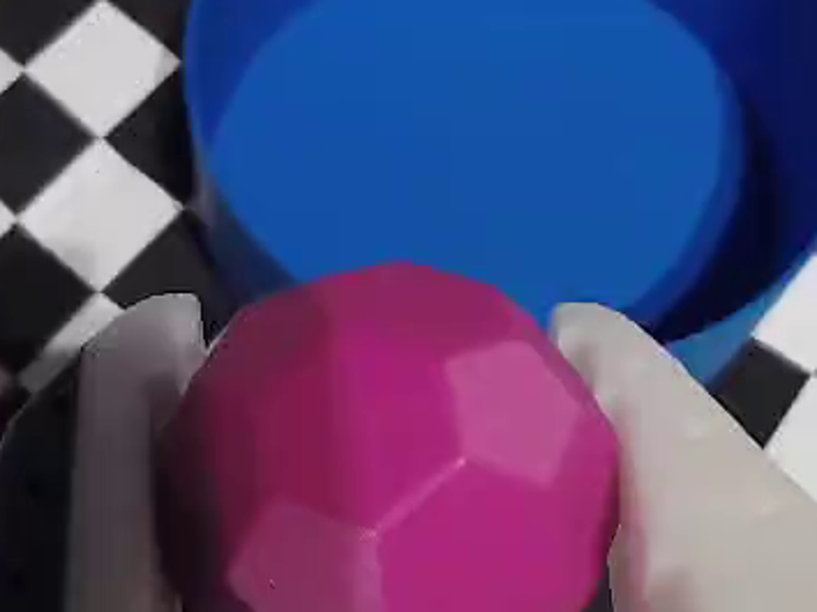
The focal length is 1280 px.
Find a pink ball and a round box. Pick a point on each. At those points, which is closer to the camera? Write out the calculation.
Pink ball: at (388, 458), depth ≈ 8.0 cm
Round box: at (511, 45), depth ≈ 22.8 cm
Depths: 8.0 < 22.8
Closer: pink ball
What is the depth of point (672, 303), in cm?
20.3
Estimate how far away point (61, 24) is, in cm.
22.0
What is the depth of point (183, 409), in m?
0.10
